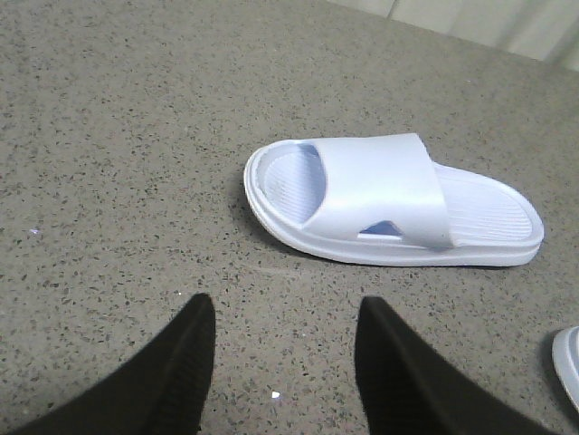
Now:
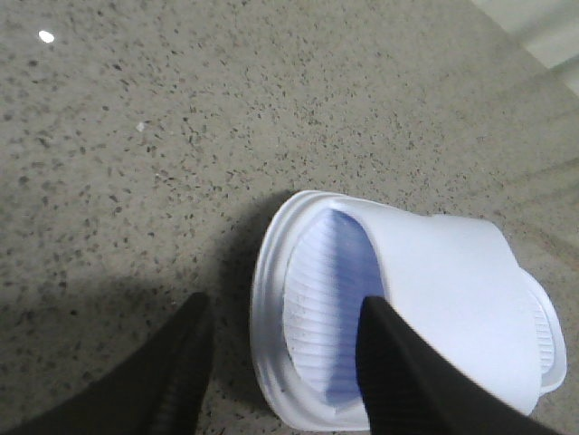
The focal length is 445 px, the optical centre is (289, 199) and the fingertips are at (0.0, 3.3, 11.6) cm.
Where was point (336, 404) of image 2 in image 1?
[304, 222]
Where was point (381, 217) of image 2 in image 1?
[326, 140]
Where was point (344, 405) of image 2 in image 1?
[306, 221]
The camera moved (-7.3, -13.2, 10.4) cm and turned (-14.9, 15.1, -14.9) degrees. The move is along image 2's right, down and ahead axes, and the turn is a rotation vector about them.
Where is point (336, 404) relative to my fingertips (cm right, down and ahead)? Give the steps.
Same point in image 1: (304, 222)
Lens distortion: small
Corrected for the turn = (304, 222) rotated by (14.9, -15.1, 14.9) degrees = (193, 92)
Shift in y = 92 − 404 = -312 px
Pixels from centre = 92 − 199 = -107 px
Depth = (focal length × move down − pixels from centre × move ahead) / shift = (445 × (-13.2) − (-107) × 10.4) / (-312) = (-5874 − (-1112.8)) / (-312) = -4761.2 / (-312) = 15.3 cm
Right of the camera = (x − centre x) × depth / focal length = (336 − 289) × 15.3 / 445 = 1.6 cm
Down from the camera = (y − centre y) × depth / focal length = (404 − 199) × 15.3 / 445 = 7.0 cm
Offset = (right, down, depth) − fingertips = (1.6, 7.0, 15.3) − (0.0, 3.3, 11.6) = (1.6, 3.7, 3.7) cm
Between the fingers? no
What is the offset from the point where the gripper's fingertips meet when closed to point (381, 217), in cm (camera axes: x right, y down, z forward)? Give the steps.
Same point in image 1: (326, 140)
Lens distortion: small
Corrected for the turn = (326, 140) rotated by (14.9, -15.1, 14.9) degrees = (238, 12)
Shift in y = 12 − 217 = -205 px
Pixels from centre = 12 − 199 = -187 px
Depth = (focal length × move down − pixels from centre × move ahead) / shift = (445 × (-13.2) − (-187) × 10.4) / (-205) = (-5874 − (-1944.8)) / (-205) = -3929.2 / (-205) = 19.2 cm
Right of the camera = (x − centre x) × depth / focal length = (381 − 289) × 19.2 / 445 = 4.0 cm
Down from the camera = (y − centre y) × depth / focal length = (217 − 199) × 19.2 / 445 = 0.8 cm
Offset = (right, down, depth) − fingertips = (4.0, 0.8, 19.2) − (0.0, 3.3, 11.6) = (4.0, -2.5, 7.6) cm
Between the fingers? no
